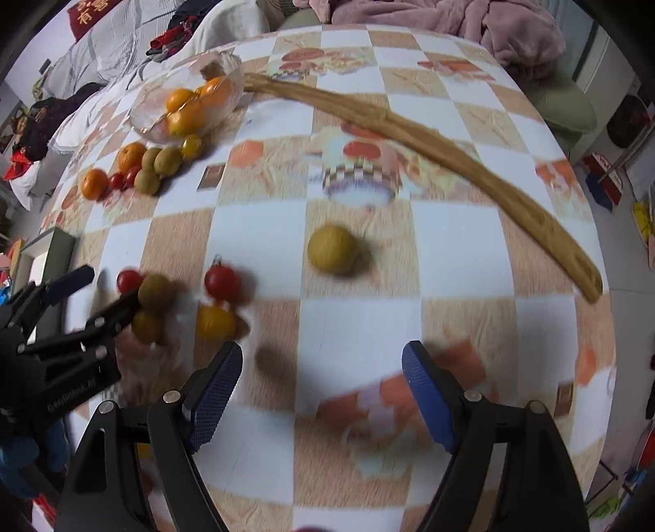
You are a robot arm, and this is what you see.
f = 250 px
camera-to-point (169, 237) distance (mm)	162
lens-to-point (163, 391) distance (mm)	130
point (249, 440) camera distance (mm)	118
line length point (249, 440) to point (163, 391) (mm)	67
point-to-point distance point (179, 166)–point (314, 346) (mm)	191
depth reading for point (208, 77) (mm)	208
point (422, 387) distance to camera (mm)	89
